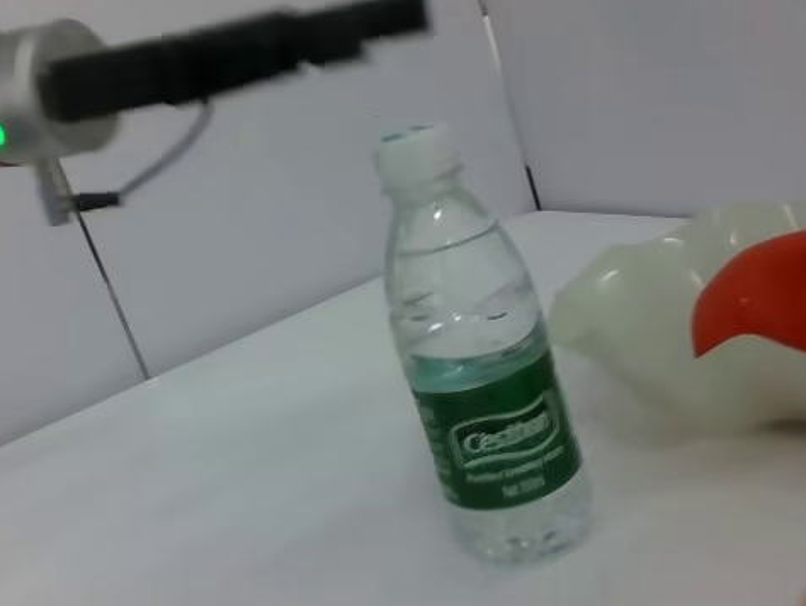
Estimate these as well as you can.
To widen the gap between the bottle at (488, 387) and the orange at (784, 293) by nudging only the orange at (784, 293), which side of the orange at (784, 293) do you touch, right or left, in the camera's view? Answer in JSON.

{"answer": "left"}

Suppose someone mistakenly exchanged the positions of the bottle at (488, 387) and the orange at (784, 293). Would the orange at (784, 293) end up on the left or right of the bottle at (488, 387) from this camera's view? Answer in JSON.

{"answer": "left"}

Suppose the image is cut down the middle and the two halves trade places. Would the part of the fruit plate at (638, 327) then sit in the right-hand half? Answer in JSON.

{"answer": "no"}

